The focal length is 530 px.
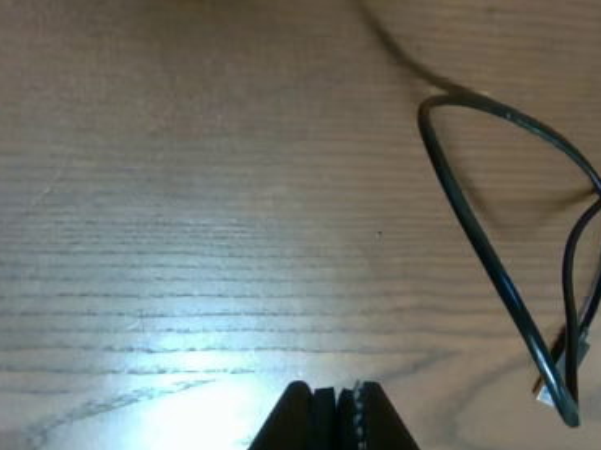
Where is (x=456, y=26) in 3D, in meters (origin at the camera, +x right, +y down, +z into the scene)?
(0.068, -0.087, 0.226)

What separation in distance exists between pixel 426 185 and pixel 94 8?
5.97 inches

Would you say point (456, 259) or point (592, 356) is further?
point (592, 356)

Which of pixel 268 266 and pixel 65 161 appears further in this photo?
pixel 268 266

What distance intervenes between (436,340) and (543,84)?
13.4cm

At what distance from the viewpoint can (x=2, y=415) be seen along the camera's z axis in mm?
217

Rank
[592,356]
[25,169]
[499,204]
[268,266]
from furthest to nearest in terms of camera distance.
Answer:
[592,356] > [499,204] > [268,266] > [25,169]

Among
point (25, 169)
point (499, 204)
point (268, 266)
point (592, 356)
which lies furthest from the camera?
point (592, 356)

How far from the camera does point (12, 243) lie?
20.4 cm

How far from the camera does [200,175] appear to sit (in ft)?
0.70

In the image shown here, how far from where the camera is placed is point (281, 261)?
0.756ft

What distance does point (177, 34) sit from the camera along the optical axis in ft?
0.66

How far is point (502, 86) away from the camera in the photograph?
238mm

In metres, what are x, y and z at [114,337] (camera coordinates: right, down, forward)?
(-0.076, 0.046, 0.220)

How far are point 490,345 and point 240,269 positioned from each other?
0.14 metres

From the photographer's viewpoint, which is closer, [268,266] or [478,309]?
[268,266]

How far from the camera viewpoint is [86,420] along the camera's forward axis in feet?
0.74

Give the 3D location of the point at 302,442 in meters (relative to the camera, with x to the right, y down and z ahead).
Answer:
(0.000, 0.029, 0.071)

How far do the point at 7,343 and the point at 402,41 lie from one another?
0.660ft

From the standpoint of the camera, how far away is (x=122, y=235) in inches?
8.36

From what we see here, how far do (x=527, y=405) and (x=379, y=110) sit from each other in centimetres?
18.4

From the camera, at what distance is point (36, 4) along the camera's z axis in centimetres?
18.9

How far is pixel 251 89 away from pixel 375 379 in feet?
0.48
